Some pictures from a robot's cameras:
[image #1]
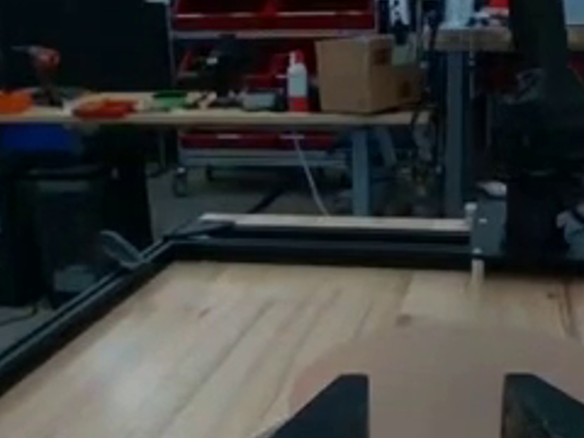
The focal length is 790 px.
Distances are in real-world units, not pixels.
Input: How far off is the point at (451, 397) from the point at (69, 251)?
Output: 302 cm.
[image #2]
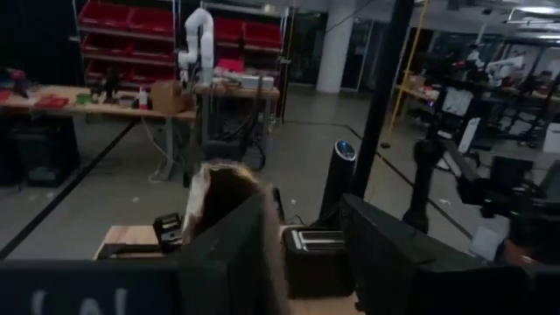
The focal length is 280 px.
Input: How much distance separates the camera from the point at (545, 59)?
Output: 403 cm.
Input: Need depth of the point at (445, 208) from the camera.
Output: 314 cm.
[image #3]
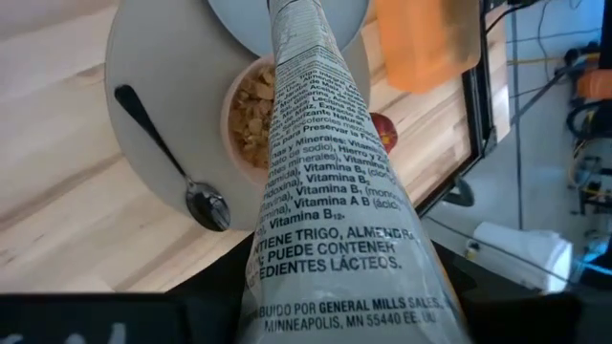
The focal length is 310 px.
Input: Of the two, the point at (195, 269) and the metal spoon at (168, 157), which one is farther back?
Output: The point at (195, 269).
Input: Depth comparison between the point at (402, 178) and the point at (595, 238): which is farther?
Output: The point at (595, 238).
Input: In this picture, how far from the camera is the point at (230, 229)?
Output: 44 cm.
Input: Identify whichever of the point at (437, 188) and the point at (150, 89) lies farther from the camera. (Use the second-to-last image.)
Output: The point at (437, 188).
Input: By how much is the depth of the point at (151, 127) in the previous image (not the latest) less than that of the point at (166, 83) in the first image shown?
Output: 127 cm.
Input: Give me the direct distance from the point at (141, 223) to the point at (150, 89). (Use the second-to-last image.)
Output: 133 cm.
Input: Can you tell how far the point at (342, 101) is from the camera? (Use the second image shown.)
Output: 642 cm.
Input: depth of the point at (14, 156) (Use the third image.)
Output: 29 cm.
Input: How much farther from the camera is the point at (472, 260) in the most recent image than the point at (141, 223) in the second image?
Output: 55 cm.
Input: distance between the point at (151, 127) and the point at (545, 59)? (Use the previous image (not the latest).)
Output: 572 cm.
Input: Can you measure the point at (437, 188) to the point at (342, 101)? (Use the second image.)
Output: 335 cm.
